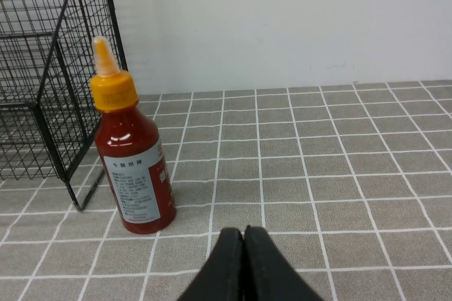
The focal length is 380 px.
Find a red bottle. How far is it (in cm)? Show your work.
Position in the image: (127, 138)
Edge pixels: (93, 38), (157, 230)
Apparent size = sqrt((157 - 93)^2 + (230 - 38)^2) = 202 px
Physical size: about 17.5 cm
Depth = focal length * physical size / apparent size = 380 * 17.5 / 202 = 32.9 cm
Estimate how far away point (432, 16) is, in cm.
51.8
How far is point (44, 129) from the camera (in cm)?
32.5
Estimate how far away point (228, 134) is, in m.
0.490
